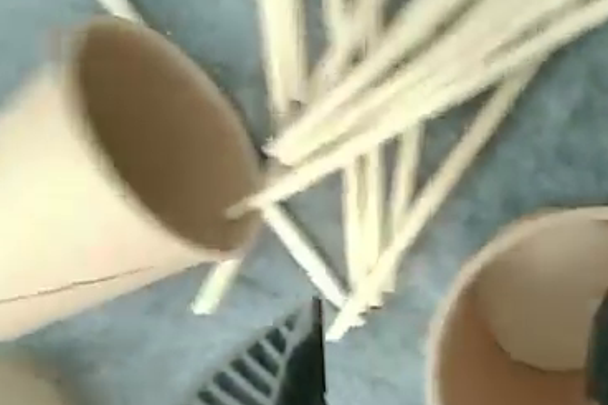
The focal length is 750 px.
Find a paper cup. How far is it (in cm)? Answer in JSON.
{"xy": [91, 192], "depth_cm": 17.3}
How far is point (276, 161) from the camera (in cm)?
22.7
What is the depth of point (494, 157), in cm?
22.1
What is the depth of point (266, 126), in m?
0.233
